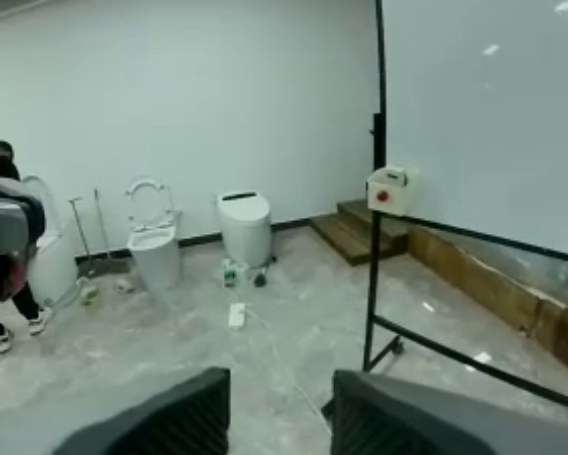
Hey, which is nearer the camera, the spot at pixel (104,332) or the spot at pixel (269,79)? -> The spot at pixel (104,332).
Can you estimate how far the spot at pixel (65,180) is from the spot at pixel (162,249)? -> 128 centimetres.
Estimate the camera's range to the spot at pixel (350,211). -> 296 centimetres.
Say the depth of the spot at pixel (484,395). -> 114 centimetres.
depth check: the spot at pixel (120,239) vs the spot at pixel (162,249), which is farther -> The spot at pixel (120,239).
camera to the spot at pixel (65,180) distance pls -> 242 centimetres.
